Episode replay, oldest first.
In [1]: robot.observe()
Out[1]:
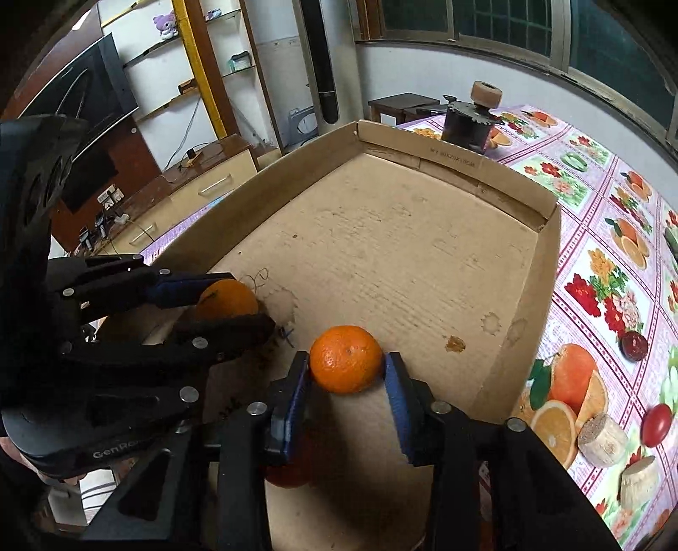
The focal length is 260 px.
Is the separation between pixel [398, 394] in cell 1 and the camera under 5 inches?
Yes
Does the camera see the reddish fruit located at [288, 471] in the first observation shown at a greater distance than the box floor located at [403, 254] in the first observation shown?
No
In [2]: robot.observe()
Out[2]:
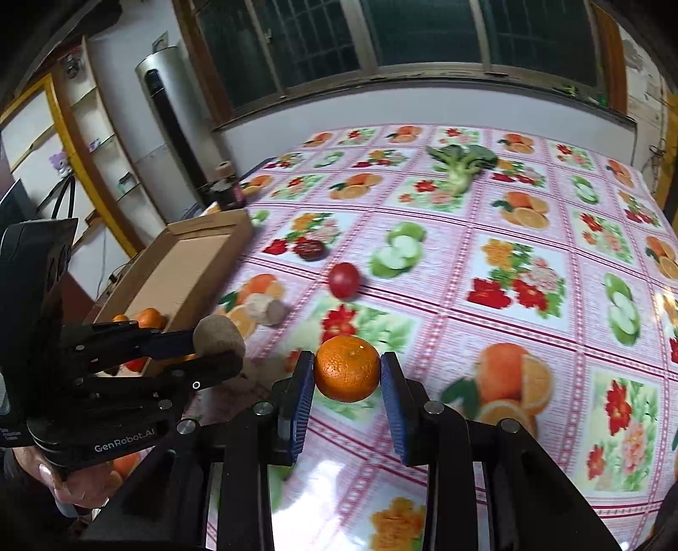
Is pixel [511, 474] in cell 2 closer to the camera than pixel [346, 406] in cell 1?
Yes
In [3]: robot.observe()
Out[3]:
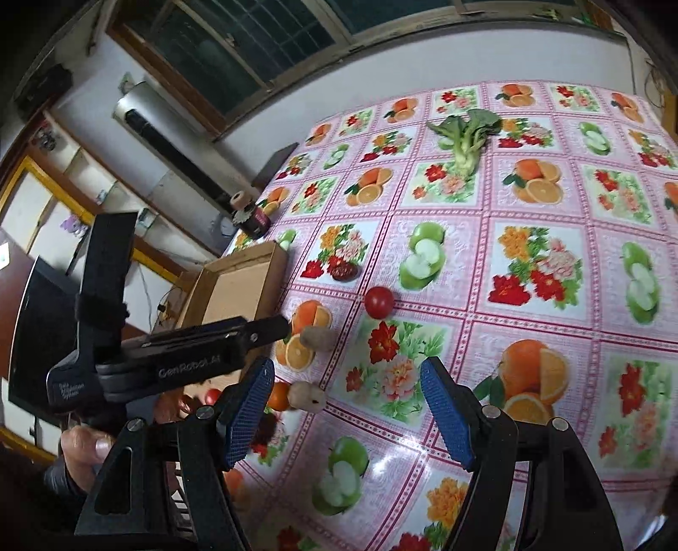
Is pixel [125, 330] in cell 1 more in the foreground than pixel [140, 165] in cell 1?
Yes
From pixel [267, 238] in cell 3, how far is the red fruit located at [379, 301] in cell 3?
About 12.2 inches
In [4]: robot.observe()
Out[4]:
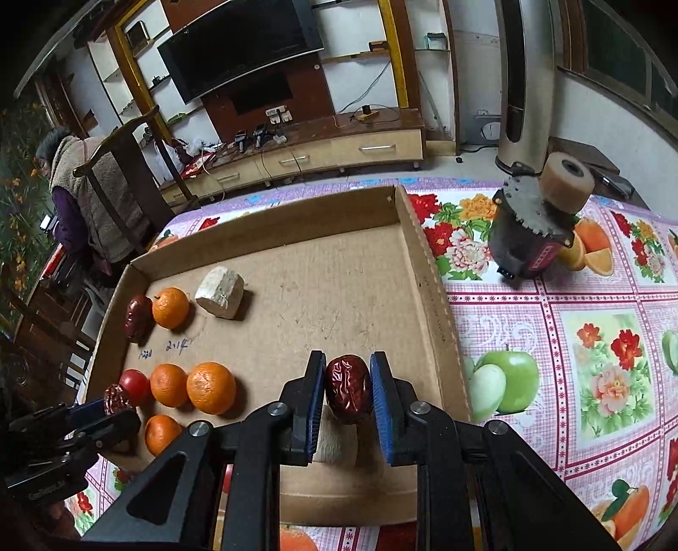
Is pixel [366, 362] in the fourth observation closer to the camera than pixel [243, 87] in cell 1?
Yes
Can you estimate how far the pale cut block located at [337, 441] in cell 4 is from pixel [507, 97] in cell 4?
About 72.8 inches
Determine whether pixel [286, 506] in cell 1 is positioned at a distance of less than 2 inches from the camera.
No
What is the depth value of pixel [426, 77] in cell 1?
About 44.4 inches
